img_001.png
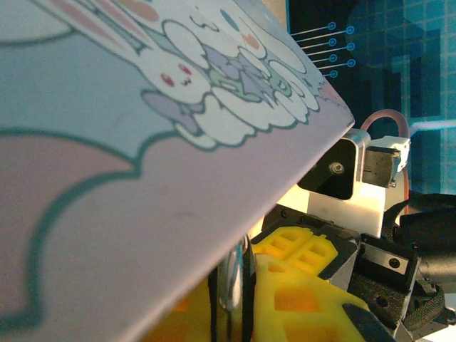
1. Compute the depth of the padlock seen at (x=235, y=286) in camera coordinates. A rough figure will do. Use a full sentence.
The z-distance from the camera to the padlock seen at (x=235, y=286) is 71 millimetres.
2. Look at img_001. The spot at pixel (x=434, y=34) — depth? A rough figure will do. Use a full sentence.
The depth at the spot at pixel (x=434, y=34) is 555 millimetres.
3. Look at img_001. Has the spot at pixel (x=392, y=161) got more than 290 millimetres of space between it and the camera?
no
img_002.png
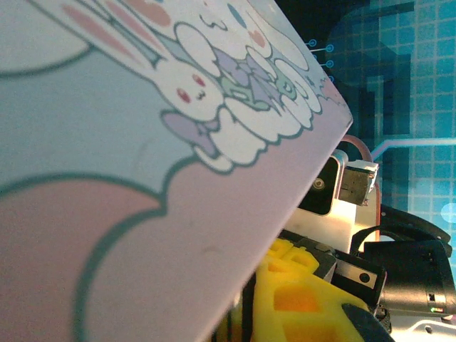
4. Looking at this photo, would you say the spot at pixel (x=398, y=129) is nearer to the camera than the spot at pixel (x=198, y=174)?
no
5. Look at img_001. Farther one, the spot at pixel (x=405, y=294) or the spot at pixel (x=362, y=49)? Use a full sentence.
Of the two, the spot at pixel (x=405, y=294) and the spot at pixel (x=362, y=49), the farther is the spot at pixel (x=362, y=49).
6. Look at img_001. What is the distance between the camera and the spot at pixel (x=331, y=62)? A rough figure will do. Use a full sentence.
Seen from the camera, the spot at pixel (x=331, y=62) lies at a depth of 647 millimetres.
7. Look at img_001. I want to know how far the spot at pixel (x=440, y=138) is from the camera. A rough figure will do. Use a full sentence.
The spot at pixel (x=440, y=138) lies at roughly 569 millimetres from the camera.
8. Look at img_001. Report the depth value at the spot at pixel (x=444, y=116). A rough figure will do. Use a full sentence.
Measured from the camera, the spot at pixel (x=444, y=116) is 562 millimetres away.
